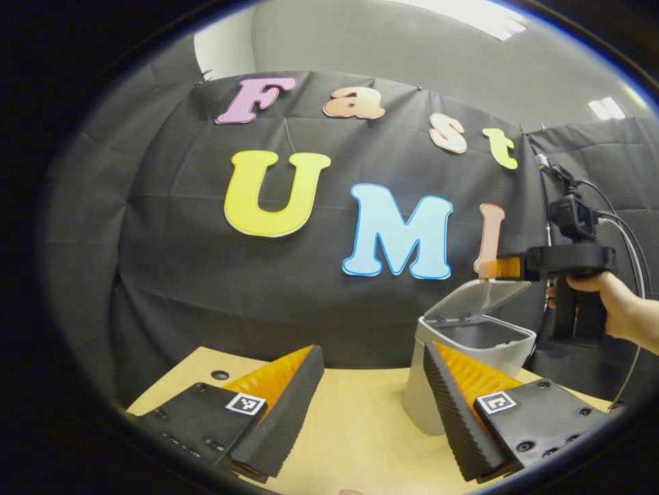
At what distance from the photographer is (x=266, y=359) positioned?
2.300ft

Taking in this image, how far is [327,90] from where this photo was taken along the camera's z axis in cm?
75.5

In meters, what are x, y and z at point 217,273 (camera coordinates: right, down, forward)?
(-0.390, 0.097, 0.683)

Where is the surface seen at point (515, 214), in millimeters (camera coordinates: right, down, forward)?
(882, -195, 772)

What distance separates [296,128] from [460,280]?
933 millimetres

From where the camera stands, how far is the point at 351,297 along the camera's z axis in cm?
70.5

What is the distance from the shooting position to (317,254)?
28.12 inches

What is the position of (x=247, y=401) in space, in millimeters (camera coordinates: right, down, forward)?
(-39, 71, 66)

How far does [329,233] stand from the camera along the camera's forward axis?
722mm

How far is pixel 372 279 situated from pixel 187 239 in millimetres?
673

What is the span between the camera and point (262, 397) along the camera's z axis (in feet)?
0.25

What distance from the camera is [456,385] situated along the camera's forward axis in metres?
0.07

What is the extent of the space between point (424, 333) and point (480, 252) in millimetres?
564

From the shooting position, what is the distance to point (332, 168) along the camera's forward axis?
2.419 ft

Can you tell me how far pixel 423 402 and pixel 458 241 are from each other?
66.0cm

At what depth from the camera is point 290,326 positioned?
69.8 centimetres

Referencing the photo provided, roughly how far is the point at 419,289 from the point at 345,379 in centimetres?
44.8

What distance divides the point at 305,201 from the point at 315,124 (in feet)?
1.22
